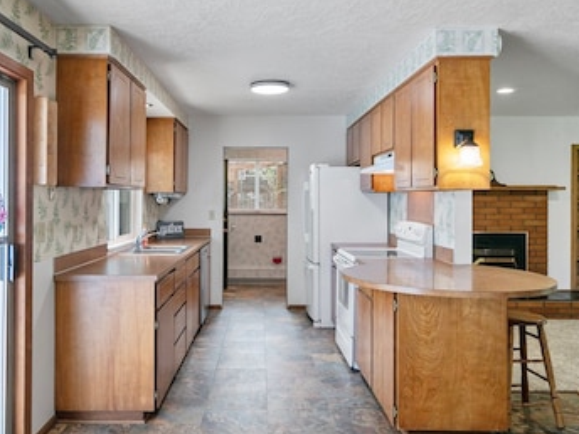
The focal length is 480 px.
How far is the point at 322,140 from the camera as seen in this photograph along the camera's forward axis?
5994 mm

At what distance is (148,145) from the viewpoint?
4913mm

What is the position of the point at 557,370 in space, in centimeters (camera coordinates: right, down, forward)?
(210, 121, 401)

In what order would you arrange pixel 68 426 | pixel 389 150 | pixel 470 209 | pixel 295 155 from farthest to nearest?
pixel 295 155
pixel 389 150
pixel 470 209
pixel 68 426

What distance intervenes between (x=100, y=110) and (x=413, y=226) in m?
2.51

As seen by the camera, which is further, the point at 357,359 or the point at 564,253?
the point at 564,253

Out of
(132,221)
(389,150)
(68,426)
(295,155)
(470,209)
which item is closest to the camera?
(68,426)

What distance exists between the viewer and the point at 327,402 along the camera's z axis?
3188 mm

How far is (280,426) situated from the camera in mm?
2845

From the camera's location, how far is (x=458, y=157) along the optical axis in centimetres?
299

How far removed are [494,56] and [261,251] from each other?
5.44 m

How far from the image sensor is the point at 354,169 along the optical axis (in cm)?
501

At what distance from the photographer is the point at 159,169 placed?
16.1ft

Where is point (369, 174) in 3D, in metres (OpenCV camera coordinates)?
(0.75, -0.42, 4.69)

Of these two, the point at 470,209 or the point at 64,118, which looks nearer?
the point at 64,118

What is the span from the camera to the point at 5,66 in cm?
222

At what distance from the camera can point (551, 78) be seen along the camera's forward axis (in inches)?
167

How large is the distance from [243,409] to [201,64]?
2490 millimetres

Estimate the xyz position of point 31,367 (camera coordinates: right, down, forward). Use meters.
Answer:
(-1.38, 0.80, 2.49)

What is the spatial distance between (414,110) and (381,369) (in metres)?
1.72

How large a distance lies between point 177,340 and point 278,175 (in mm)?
4856

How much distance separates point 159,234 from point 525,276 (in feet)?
12.5

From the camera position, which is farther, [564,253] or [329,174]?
[564,253]
